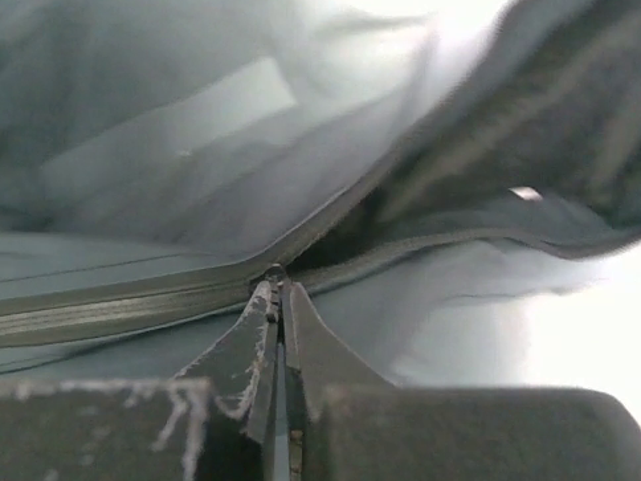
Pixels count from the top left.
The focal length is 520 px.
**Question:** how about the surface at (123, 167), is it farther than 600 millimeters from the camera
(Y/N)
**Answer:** N

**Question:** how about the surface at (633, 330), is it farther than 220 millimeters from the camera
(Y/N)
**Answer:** Y

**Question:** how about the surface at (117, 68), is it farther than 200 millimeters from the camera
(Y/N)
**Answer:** Y

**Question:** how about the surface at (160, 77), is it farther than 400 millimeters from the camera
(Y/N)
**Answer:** N

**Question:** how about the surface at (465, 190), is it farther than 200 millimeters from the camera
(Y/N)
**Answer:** Y

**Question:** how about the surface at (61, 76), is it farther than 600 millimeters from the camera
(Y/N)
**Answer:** N

